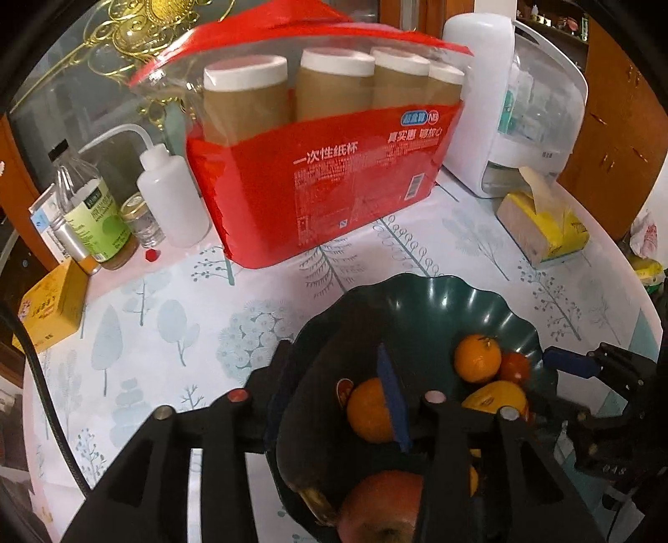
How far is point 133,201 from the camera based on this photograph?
0.249 metres

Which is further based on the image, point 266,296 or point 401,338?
point 266,296

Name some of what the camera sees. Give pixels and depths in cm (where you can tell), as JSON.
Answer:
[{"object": "yellow box", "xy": [50, 313]}, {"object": "bowl", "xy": [439, 304], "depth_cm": 21.5}, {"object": "squeeze bottle", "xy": [171, 200], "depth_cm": 23.2}]

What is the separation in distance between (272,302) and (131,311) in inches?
7.00

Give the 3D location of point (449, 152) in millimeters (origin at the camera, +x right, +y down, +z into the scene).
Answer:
(182, -203, 332)

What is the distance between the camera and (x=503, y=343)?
193mm

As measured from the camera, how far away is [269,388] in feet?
0.279

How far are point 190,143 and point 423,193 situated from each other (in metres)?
0.283

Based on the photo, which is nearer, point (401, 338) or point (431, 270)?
point (401, 338)

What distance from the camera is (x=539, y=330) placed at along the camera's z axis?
0.681ft

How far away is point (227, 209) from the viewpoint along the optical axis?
0.603 feet

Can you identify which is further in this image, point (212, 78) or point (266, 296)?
point (266, 296)

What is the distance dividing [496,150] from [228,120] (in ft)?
1.014

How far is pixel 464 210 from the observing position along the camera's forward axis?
31.7 centimetres

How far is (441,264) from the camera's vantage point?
0.261m

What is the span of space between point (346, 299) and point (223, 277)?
0.137m

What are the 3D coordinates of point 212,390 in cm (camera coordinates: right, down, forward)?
(-10.2, 9.0, 18.7)

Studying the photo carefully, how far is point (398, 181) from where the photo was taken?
0.833 ft
